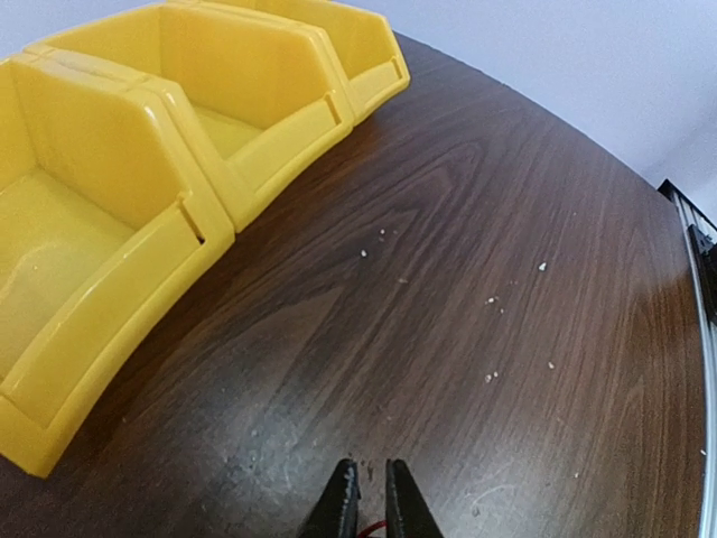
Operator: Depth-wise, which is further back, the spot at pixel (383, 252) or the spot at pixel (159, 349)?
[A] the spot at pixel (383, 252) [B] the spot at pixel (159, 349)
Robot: [A] the spot at pixel (383, 252)
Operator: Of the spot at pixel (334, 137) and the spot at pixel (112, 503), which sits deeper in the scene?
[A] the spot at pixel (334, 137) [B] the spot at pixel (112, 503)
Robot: [A] the spot at pixel (334, 137)
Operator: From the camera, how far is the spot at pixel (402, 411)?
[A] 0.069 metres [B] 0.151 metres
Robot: [B] 0.151 metres
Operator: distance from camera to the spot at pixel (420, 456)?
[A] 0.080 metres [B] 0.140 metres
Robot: [B] 0.140 metres
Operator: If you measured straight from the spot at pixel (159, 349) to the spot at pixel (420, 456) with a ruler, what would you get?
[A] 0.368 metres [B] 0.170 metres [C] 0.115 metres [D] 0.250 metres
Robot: [C] 0.115 metres
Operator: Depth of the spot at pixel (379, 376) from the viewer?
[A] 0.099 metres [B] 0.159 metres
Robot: [B] 0.159 metres
